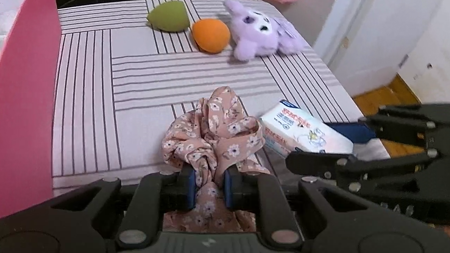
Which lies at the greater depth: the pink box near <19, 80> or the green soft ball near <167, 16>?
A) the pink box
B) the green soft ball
B

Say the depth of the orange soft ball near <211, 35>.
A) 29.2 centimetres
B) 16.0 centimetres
A

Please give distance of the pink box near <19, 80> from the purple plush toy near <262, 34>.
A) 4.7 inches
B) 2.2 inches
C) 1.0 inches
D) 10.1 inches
D

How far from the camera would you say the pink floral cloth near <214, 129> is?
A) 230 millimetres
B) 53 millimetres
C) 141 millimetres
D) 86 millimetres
C

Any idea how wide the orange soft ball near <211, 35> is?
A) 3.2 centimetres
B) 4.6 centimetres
B

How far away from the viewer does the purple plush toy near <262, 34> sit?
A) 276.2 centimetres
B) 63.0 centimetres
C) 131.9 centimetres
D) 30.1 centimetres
D

